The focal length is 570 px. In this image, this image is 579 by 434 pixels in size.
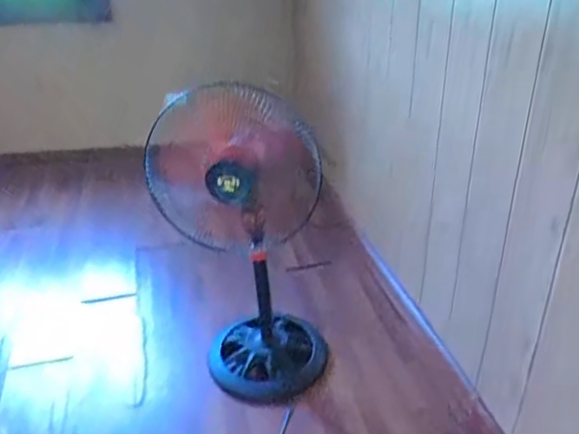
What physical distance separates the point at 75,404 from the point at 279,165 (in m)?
0.963

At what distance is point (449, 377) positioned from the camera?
1.647m

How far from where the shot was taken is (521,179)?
1373 millimetres

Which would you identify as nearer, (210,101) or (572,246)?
(572,246)

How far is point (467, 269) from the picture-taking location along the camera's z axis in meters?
1.546

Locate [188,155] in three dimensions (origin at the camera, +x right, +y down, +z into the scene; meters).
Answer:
(-0.284, -0.173, 1.624)

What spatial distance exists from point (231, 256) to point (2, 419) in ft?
2.683

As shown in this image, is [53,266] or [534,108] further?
[53,266]

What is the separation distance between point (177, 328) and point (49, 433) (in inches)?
18.97

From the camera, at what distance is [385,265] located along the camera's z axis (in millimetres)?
2100

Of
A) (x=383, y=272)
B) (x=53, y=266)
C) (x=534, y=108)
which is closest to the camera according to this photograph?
(x=534, y=108)

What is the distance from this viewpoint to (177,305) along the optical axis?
2.077m

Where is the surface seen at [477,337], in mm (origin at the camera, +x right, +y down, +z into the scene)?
(536, 342, 1587)

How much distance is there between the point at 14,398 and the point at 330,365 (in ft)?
3.157

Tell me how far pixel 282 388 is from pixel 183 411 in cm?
30.4

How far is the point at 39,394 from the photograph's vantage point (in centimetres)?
177.7

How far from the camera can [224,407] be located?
1.655 m

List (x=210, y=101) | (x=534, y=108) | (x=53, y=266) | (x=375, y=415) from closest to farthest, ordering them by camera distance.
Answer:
(x=534, y=108) < (x=210, y=101) < (x=375, y=415) < (x=53, y=266)

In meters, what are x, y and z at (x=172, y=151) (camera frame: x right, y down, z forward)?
(-0.332, -0.186, 1.632)

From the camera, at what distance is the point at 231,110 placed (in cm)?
145.2

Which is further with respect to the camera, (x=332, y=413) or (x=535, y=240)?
(x=332, y=413)

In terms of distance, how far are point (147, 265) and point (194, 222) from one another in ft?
2.864

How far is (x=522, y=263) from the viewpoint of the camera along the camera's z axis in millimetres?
1501
